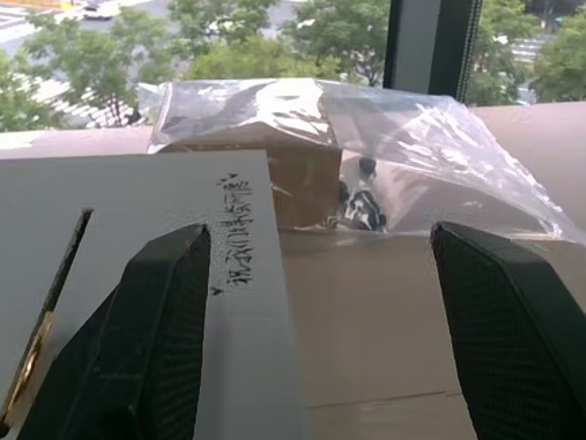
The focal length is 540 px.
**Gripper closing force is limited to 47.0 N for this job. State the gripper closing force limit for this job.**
47.0 N

**Between the spot at pixel [254, 182] and the spot at pixel [22, 373], which is at greater depth?**
The spot at pixel [254, 182] is the more distant one.

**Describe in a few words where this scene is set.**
Indoors, beside a window

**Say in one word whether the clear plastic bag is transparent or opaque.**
Transparent

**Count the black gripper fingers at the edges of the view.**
Two fingers

